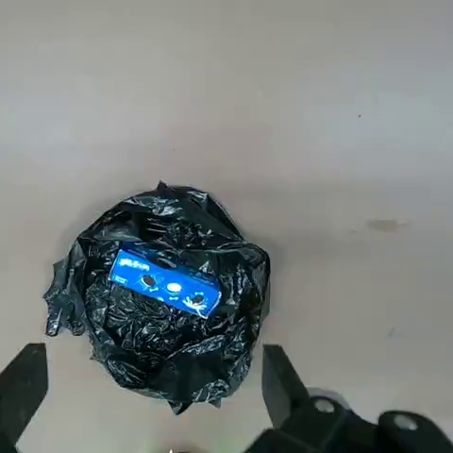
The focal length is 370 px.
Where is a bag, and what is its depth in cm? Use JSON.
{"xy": [176, 356], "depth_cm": 64.6}
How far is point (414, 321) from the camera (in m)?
0.667
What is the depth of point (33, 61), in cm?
56.6
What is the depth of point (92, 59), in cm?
56.6
